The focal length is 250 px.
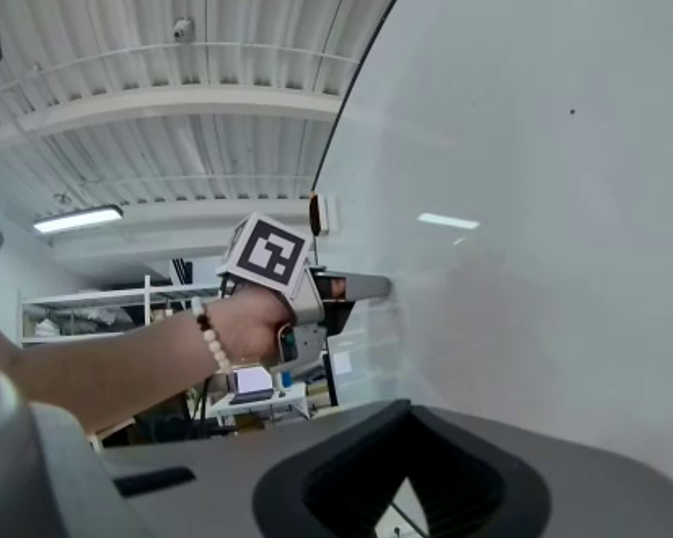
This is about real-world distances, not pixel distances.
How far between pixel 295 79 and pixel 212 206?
76.88 inches

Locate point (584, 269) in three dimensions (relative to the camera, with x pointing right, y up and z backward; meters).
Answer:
(0.138, 0.000, -0.094)

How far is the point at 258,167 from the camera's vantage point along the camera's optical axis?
2654 millimetres

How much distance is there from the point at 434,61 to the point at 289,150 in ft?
8.231

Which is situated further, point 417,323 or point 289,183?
point 289,183

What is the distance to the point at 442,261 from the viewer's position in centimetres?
22.3

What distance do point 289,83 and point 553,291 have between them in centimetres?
222.8

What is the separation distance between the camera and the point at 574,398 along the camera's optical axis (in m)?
0.095

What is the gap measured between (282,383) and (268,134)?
7.648 ft

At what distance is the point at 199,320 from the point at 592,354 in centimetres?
31.0

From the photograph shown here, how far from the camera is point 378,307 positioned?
0.378m

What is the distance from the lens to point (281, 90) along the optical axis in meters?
1.731

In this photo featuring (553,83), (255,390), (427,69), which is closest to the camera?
(553,83)

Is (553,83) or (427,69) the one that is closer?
(553,83)

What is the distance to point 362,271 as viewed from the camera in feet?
1.433

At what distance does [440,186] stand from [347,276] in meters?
0.141

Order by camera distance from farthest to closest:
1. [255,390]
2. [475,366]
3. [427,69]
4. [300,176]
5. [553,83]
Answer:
[300,176] → [255,390] → [427,69] → [475,366] → [553,83]

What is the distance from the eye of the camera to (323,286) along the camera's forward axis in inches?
10.87

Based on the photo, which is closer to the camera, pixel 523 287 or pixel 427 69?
pixel 523 287

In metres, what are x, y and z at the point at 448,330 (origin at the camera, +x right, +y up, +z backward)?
(0.106, -0.060, -0.217)

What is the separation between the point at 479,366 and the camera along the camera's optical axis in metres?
0.178

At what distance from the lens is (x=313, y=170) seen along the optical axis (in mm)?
2818

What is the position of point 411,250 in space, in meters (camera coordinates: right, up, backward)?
(0.086, 0.022, -0.279)
